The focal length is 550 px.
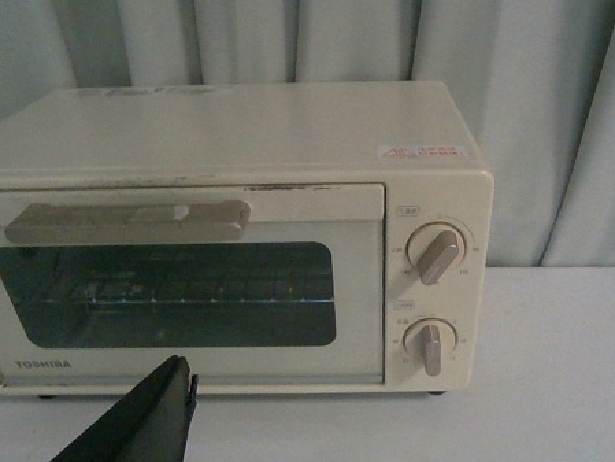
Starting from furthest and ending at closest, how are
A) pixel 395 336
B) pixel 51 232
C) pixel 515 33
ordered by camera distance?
pixel 515 33
pixel 395 336
pixel 51 232

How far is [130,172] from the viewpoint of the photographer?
31.7 centimetres

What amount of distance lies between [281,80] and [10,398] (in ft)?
1.121

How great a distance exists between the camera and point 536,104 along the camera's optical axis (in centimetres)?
46.5

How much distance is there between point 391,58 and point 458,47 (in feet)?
0.189

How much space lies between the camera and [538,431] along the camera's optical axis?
1.255 feet

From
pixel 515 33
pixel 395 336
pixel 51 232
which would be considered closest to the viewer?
pixel 51 232

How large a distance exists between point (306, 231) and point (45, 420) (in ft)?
0.866

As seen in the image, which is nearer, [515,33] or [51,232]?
[51,232]

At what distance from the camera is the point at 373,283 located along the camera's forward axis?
1.116ft

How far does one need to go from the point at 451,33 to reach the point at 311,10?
114 millimetres

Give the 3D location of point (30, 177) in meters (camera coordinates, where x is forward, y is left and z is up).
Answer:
(0.320, 0.157, 0.030)

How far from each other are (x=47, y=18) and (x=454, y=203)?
1.205 ft

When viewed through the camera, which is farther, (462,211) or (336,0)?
(336,0)

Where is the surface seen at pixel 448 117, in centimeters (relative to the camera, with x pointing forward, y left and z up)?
(37.6, -9.9, 7.9)

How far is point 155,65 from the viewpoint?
478mm

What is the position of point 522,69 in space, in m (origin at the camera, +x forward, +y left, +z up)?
(0.447, -0.180, 0.136)

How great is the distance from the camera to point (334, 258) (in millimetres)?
333

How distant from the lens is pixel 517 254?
554 mm

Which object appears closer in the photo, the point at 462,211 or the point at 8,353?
the point at 462,211

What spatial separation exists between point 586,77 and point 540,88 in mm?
41

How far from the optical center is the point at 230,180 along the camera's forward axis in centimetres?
30.8

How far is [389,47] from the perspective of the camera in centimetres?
46.1
